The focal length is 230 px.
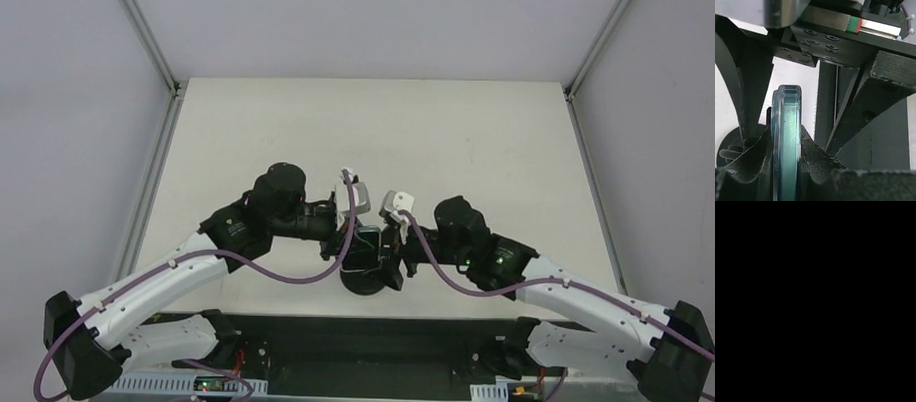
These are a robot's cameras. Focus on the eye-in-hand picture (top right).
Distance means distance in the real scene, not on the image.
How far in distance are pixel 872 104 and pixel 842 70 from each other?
1.016 ft

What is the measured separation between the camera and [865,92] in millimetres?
122

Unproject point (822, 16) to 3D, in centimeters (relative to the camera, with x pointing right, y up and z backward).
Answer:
(0.3, 3.9, -10.6)

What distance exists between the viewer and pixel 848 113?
0.480ft

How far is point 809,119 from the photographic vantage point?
15.46 inches

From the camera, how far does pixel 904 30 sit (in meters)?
0.496

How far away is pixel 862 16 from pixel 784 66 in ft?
1.045

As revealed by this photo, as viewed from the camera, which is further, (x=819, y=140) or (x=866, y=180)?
(x=819, y=140)

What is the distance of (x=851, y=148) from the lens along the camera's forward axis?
0.388 meters

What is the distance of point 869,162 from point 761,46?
30.5 centimetres

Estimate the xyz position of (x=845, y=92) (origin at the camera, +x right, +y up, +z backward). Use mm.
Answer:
(53, 15, -420)

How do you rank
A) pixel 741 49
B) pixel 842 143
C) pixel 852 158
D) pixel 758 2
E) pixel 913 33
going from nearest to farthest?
pixel 758 2 → pixel 741 49 → pixel 842 143 → pixel 852 158 → pixel 913 33

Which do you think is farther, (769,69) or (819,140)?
(819,140)

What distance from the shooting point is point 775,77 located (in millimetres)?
403

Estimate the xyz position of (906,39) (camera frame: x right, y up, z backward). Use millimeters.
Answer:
(189, 127, -496)

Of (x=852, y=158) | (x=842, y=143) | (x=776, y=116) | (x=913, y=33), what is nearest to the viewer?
(x=776, y=116)

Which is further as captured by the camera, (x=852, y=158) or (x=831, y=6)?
(x=852, y=158)

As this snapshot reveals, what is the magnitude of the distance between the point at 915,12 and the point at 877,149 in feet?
1.072

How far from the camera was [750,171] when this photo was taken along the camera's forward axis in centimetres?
7.2

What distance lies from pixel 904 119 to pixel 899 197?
1.390ft

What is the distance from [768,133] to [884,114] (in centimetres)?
33.6

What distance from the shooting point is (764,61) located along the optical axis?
0.533ft

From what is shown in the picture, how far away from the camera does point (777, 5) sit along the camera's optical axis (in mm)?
61
